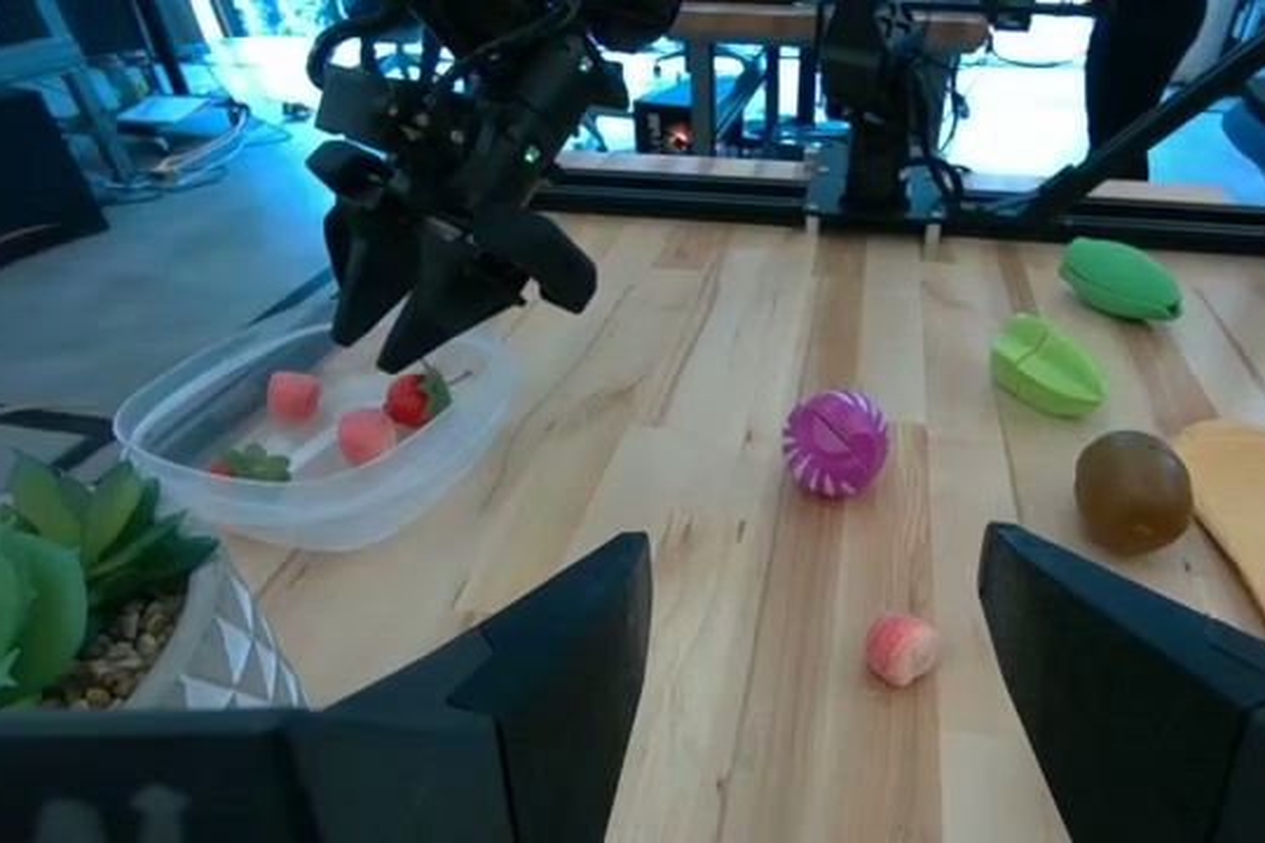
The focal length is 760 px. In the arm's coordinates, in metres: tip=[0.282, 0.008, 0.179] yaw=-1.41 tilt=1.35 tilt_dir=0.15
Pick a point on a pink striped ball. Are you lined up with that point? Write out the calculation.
Pink striped ball: at (837, 434)
Where the gripper would land if it went straight down: below the picture
Offset right in the picture ≈ 0.039 m
Offset up in the picture ≈ 0.237 m
Picture right, in the arm's axes = (cos(yaw), sin(yaw)) = (cos(-1.41), sin(-1.41)) = (0.160, -0.987)
Picture up, in the arm's axes = (-sin(yaw), cos(yaw)) = (0.987, 0.160)
Move = offset right * picture right + offset up * picture up = 0.039 * (0.160, -0.987) + 0.237 * (0.987, 0.160) = (0.240, -0.001) m
Goal = tip + move = (0.282, 0.008) + (0.240, -0.001) = (0.522, 0.007) m
Distance to move = sqrt(0.240^2 + (-0.001)^2) = 0.240 m
Lined up (within 0.02 m)? 0.240 >= 0.02, so no
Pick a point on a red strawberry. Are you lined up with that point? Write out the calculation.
Red strawberry: at (404, 396)
Where the gripper would land if it went straight down: below the picture
Offset right in the picture ≈ -0.196 m
Offset up in the picture ≈ 0.281 m
Picture right, in the arm's axes = (cos(yaw), sin(yaw)) = (cos(-1.41), sin(-1.41)) = (0.160, -0.987)
Picture up, in the arm's axes = (-sin(yaw), cos(yaw)) = (0.987, 0.160)
Move = offset right * picture right + offset up * picture up = -0.196 * (0.160, -0.987) + 0.281 * (0.987, 0.160) = (0.246, 0.238) m
Goal = tip + move = (0.282, 0.008) + (0.246, 0.238) = (0.528, 0.246) m
Distance to move = sqrt(0.246^2 + 0.238^2) = 0.342 m
Lined up (within 0.02 m)? 0.342 >= 0.02, so no
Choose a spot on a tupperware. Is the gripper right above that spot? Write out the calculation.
Tupperware: at (197, 413)
Where the gripper would land if it went straight down: below the picture
Offset right in the picture ≈ -0.303 m
Offset up in the picture ≈ 0.266 m
Picture right, in the arm's axes = (cos(yaw), sin(yaw)) = (cos(-1.41), sin(-1.41)) = (0.160, -0.987)
Picture up, in the arm's axes = (-sin(yaw), cos(yaw)) = (0.987, 0.160)
Move = offset right * picture right + offset up * picture up = -0.303 * (0.160, -0.987) + 0.266 * (0.987, 0.160) = (0.214, 0.342) m
Goal = tip + move = (0.282, 0.008) + (0.214, 0.342) = (0.496, 0.350) m
Distance to move = sqrt(0.214^2 + 0.342^2) = 0.403 m
Lined up (within 0.02 m)? 0.403 >= 0.02, so no
